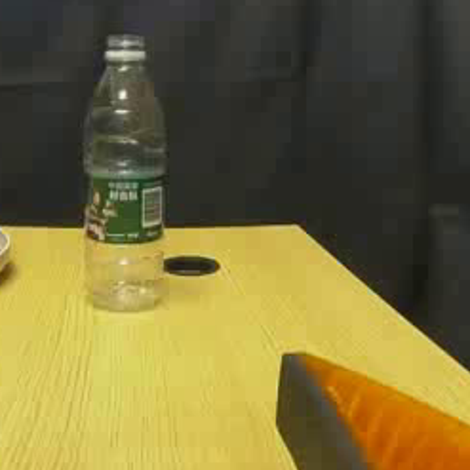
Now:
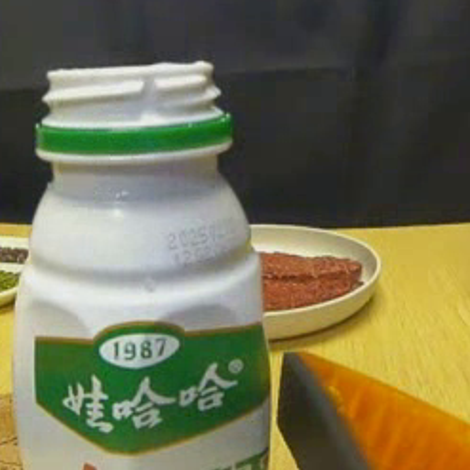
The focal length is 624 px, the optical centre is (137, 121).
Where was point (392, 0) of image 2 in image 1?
[107, 23]
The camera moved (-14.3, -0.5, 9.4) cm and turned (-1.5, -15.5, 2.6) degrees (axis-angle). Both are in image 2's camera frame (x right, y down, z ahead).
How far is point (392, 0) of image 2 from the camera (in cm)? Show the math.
Match in image 1: (107, 23)
Lens distortion: too large to triangulate
Depth by eye ≈ 72.2 cm
